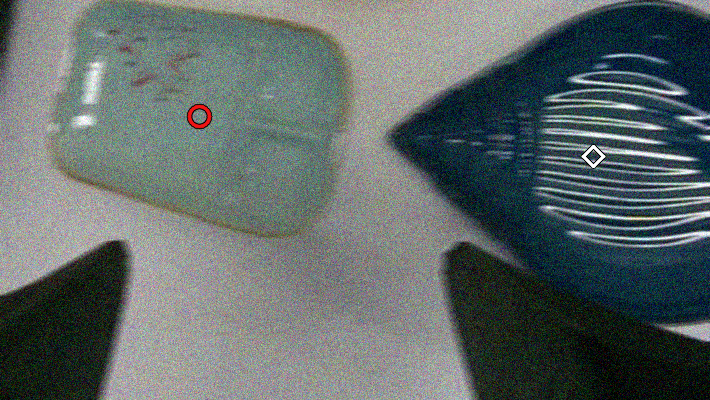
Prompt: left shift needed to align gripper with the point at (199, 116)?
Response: yep

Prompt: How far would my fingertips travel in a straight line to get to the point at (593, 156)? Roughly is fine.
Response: ~209 millimetres

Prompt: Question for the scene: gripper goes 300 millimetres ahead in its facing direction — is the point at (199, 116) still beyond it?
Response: nope

